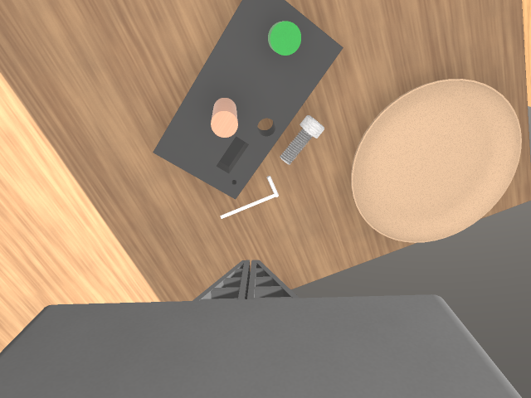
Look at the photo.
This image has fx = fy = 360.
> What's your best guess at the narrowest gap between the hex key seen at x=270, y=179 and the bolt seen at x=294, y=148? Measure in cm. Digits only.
2.7
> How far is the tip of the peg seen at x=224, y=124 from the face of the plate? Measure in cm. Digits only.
6.3
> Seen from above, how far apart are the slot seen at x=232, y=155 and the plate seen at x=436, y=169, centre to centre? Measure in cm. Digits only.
24.1
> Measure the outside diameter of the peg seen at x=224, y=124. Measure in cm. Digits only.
2.3
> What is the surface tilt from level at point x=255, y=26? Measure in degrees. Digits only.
0
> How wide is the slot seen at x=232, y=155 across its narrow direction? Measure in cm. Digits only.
1.7
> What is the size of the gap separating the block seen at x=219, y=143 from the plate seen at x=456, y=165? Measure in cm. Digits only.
7.8
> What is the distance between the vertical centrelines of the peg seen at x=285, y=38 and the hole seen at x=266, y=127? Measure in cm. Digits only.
8.8
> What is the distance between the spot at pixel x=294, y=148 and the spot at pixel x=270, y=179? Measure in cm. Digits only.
5.1
